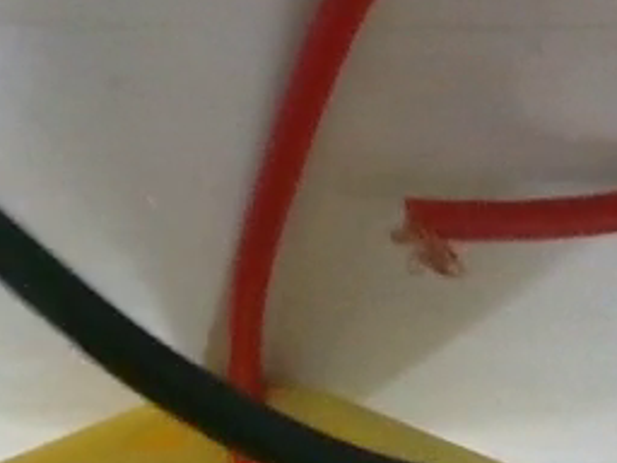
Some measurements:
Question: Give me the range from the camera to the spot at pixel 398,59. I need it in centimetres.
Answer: The depth of the spot at pixel 398,59 is 6.7 cm.

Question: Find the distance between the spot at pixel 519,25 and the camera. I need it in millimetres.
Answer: Relative to the camera, the spot at pixel 519,25 sits at a depth of 65 mm.

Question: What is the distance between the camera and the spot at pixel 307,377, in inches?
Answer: The spot at pixel 307,377 appears at a camera distance of 3.6 in.

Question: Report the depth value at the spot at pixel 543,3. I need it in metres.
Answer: Measured from the camera, the spot at pixel 543,3 is 0.064 m away.

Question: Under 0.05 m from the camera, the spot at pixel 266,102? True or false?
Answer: False.

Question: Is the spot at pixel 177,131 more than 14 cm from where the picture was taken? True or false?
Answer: False.

